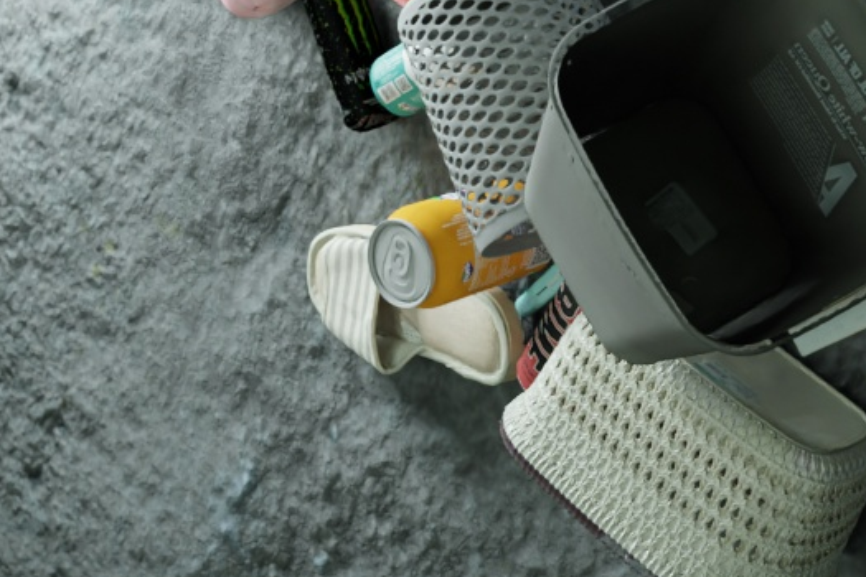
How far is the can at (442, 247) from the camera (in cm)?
115.8
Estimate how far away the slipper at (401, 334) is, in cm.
127.2
